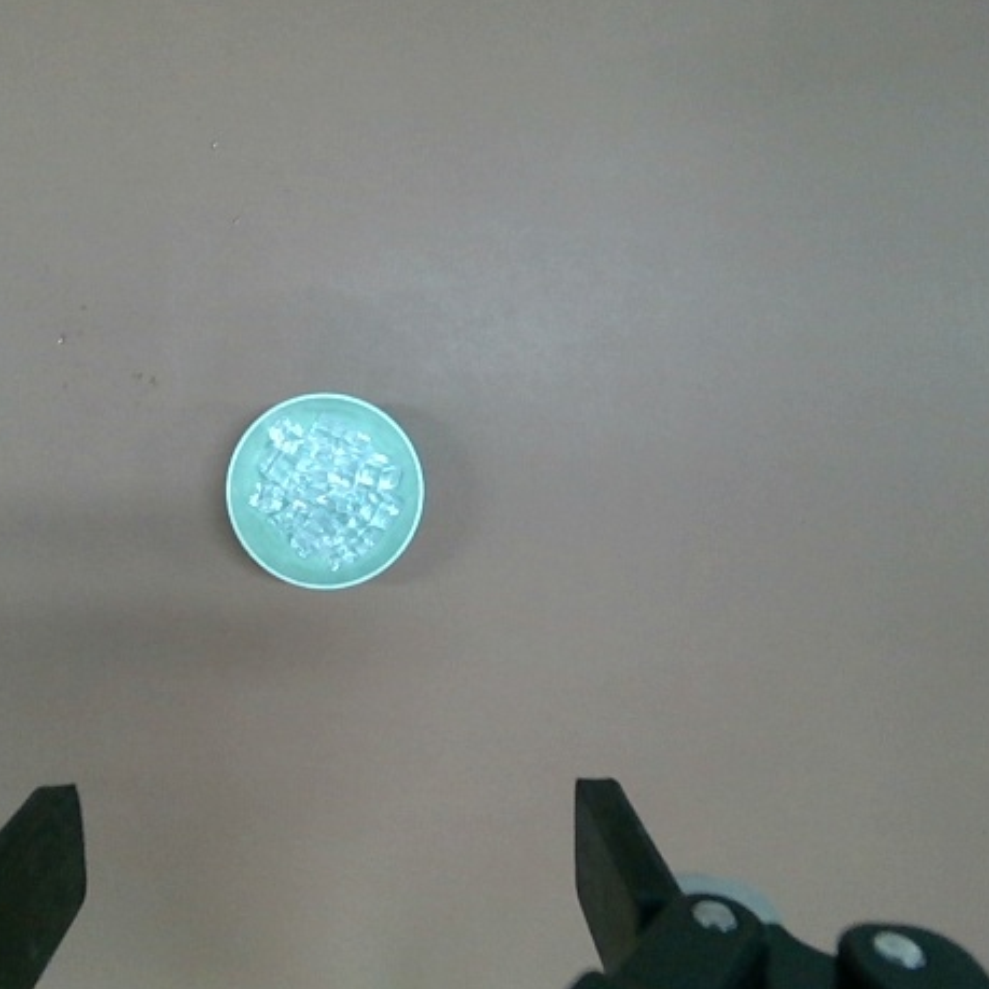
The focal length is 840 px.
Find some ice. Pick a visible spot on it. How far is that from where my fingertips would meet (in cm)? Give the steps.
Where the fingertips would meet: at (329, 796), depth ≈ 16.4 cm
Ice: at (322, 488), depth ≈ 59.9 cm
Forward = object depth − fingertip depth = 59.9 − 16.4 = 43.5 cm
Right of the fingertips ≈ -3.4 cm
Down from the fingertips ≈ -6.3 cm
Distance = √(forward² + right² + down²) = √(43.5² + (-3.4)² + (-6.3)²) = 44.1 cm
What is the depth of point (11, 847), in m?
0.123
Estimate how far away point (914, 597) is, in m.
0.646
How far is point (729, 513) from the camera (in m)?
0.634
